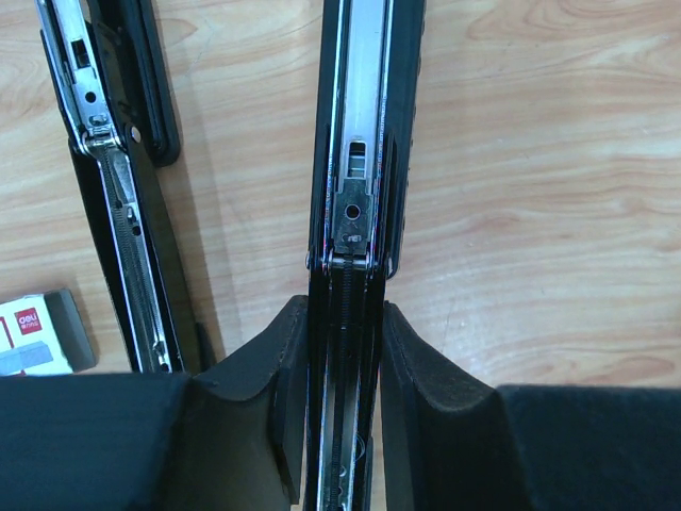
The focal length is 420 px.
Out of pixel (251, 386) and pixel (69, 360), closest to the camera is pixel (251, 386).
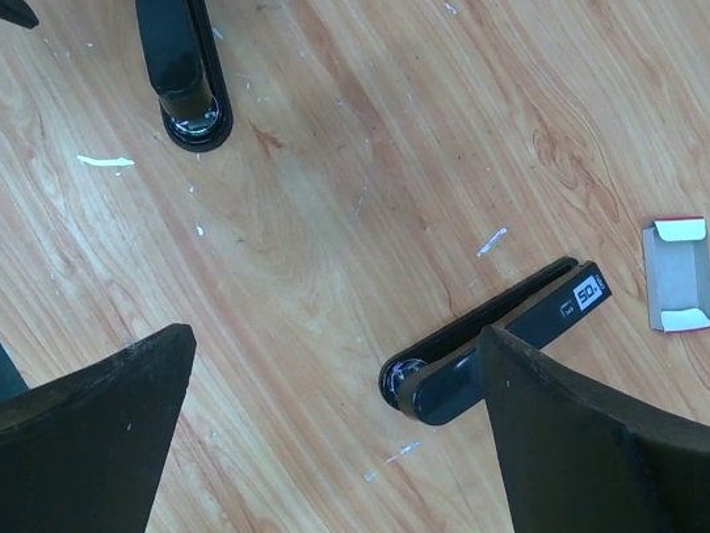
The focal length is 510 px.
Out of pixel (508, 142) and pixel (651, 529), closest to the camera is pixel (651, 529).
